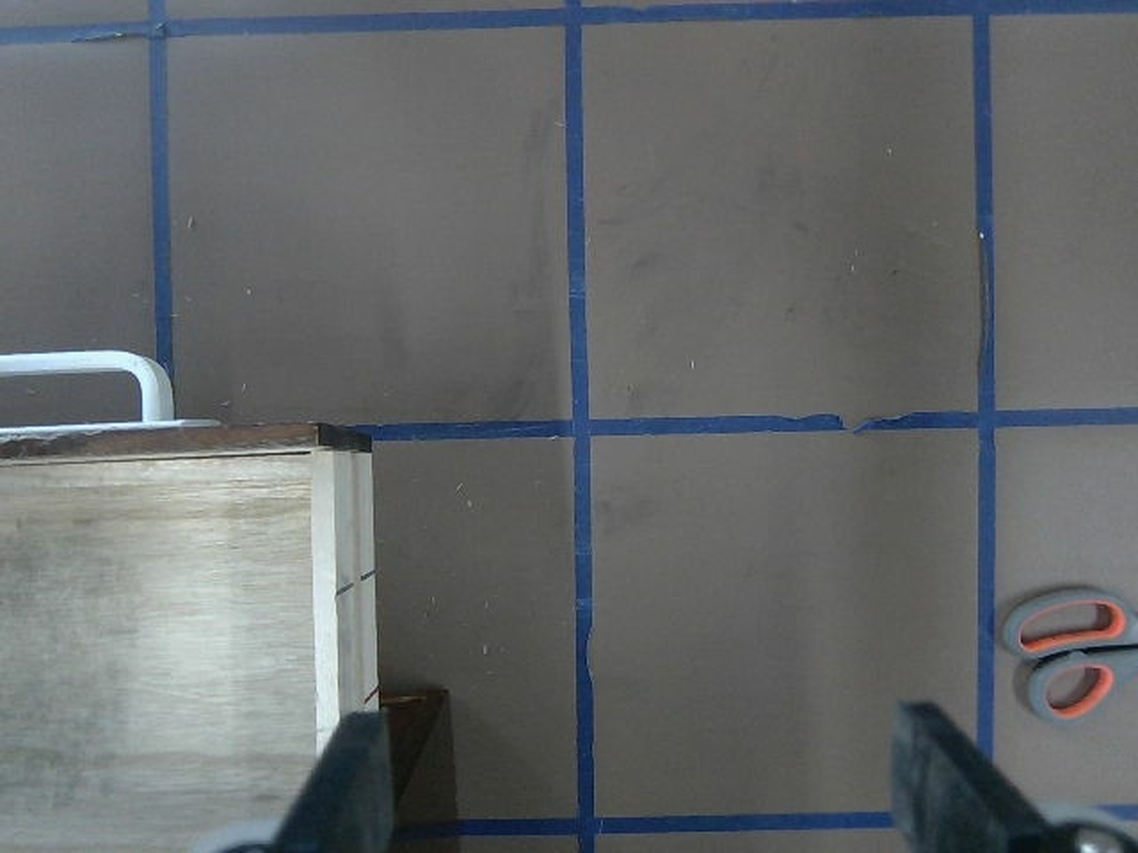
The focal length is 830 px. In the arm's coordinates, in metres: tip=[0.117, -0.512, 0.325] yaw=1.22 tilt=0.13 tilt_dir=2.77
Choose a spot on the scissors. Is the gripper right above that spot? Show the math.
Scissors: at (1099, 649)
Where the gripper would land: (598, 543)
Error right in the picture ~ 0.296 m
Error up in the picture ~ -0.069 m
Picture right, in the arm's axes = (cos(yaw), sin(yaw)) = (cos(1.22), sin(1.22)) = (0.344, 0.939)
Picture up, in the arm's axes = (-sin(yaw), cos(yaw)) = (-0.939, 0.344)
Move = error right * picture right + error up * picture up = 0.296 * (0.344, 0.939) + (-0.069) * (-0.939, 0.344) = (0.167, 0.254) m
Target = tip + move = (0.117, -0.512) + (0.167, 0.254) = (0.284, -0.258) m
Length of the move = sqrt(0.167**2 + 0.254**2) = 0.304 m
Lined up (within 0.02 m)? 0.304 >= 0.02, so no
